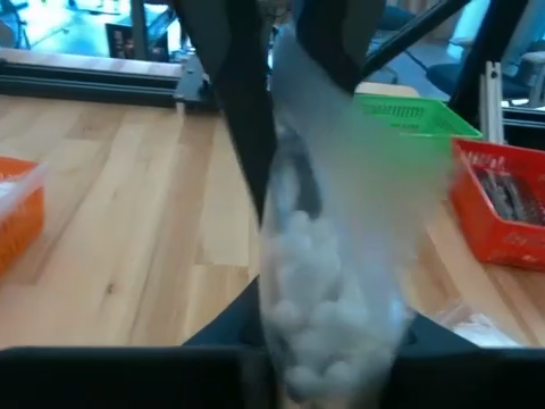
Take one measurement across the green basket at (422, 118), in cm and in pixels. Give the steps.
Physical span ≈ 15.9 cm
Opposite edges: (362, 94), (477, 139)
Span in the image = √((477 − 362)² + (139 − 94)²) = 123 px
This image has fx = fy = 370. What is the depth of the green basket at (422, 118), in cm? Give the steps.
Depth = focal length × physical span ÷ span in the image = 370 × 15.9 ÷ 123 = 47.8 cm
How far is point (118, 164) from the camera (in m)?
0.41
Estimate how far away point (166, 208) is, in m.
0.35
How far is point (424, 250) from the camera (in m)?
0.35
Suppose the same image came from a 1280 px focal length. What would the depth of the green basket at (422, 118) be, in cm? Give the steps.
Depth = focal length × physical span ÷ span in the image = 1280 × 15.9 ÷ 123 = 165.5 cm
